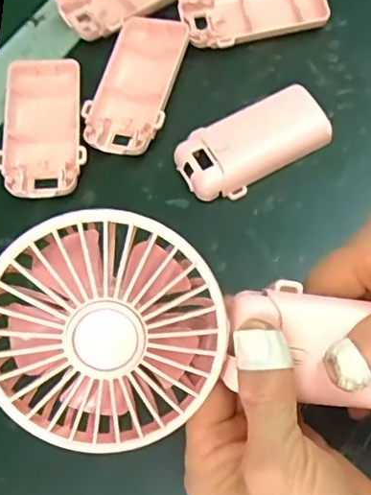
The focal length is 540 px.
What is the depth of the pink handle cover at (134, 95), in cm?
34.6
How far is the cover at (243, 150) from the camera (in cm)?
33.6
